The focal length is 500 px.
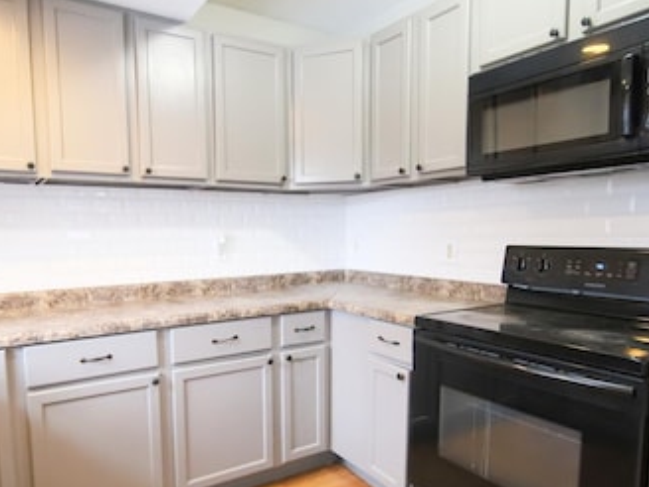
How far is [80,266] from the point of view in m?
2.29

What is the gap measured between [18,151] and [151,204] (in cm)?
72

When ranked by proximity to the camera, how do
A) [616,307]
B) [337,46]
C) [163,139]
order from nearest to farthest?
[616,307]
[163,139]
[337,46]

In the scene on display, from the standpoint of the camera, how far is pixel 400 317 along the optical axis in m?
2.12

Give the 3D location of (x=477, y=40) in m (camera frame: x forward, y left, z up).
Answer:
(2.17, -0.61, 0.81)

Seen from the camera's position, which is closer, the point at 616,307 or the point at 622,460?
the point at 622,460

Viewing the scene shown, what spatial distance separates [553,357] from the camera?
157 cm

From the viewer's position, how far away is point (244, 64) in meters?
2.60

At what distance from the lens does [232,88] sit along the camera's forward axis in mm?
2556

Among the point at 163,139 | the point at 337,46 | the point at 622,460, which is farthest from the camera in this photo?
the point at 337,46

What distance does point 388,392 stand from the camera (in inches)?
87.5

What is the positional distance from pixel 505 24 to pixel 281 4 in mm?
1322

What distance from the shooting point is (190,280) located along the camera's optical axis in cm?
264

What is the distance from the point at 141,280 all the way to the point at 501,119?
5.91ft

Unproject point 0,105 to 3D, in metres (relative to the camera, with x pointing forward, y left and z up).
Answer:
(1.88, 1.29, 0.54)

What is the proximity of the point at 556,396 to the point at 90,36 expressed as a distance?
224 centimetres

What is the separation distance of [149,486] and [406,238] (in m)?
1.86

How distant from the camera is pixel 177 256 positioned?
8.53 ft

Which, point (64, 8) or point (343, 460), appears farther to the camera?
point (343, 460)

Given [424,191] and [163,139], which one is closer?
[163,139]

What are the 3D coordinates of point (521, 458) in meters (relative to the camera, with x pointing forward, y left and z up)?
(1.67, -0.64, -0.72)

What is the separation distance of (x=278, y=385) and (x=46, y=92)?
165 centimetres

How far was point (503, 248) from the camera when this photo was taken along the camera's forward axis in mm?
2428
